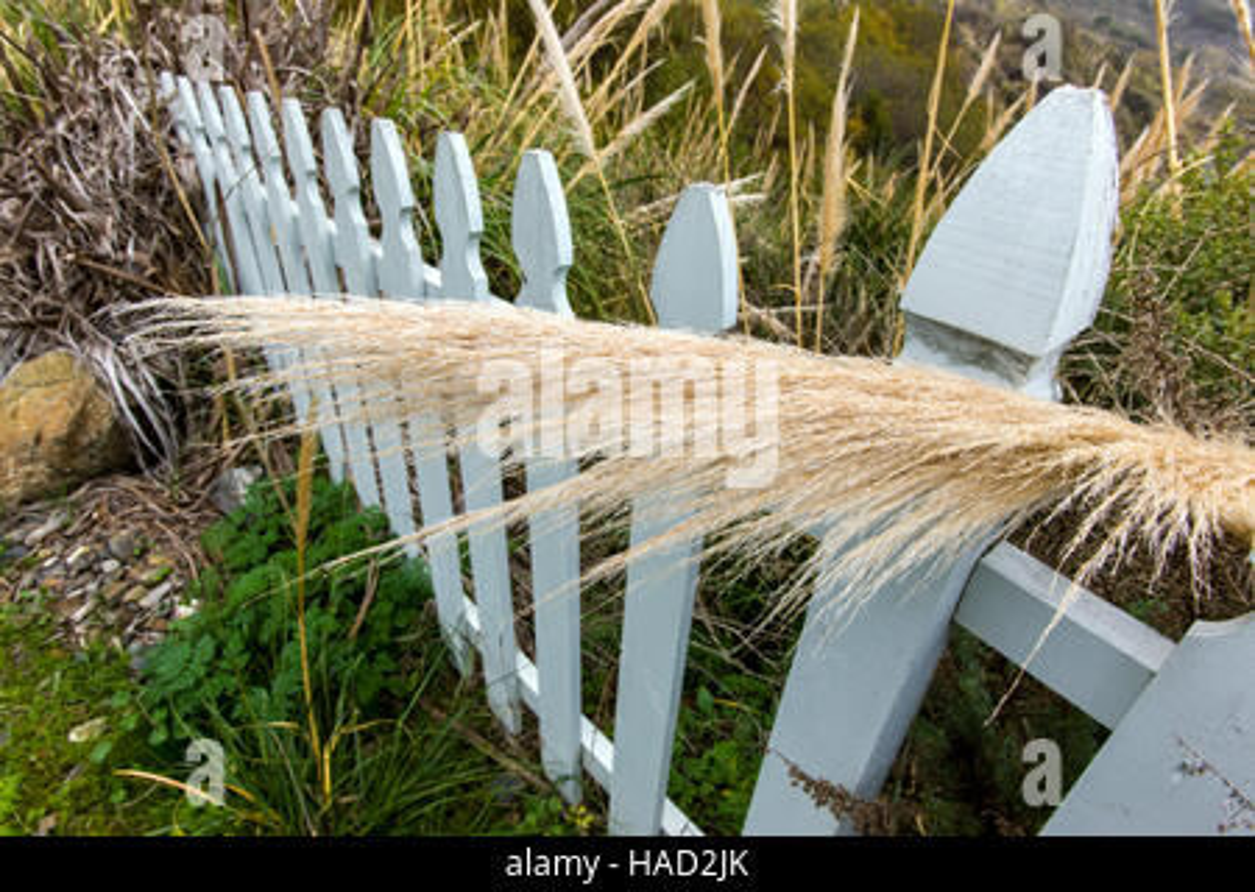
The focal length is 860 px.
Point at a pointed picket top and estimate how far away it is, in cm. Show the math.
Position in the image: (1027, 232)
Endpoints: (974, 333), (1100, 93)
Size in pixels = sqrt((1100 - 974)^2 + (333 - 93)^2) = 271 px
Real size ≈ 15.1 cm
Depth = focal length * real size / size in pixels = 860 * 15.1 / 271 = 47.9 cm
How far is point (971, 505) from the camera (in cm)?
45.0
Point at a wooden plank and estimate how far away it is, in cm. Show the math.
Position in the image: (985, 352)
Endpoints: (796, 832), (1086, 96)
Size in pixels = sqrt((1086 - 796)^2 + (832 - 96)^2) = 791 px
Real size ≈ 46.5 cm
Depth = focal length * real size / size in pixels = 860 * 46.5 / 791 = 50.6 cm
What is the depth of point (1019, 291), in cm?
48.1
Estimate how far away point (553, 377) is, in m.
0.515
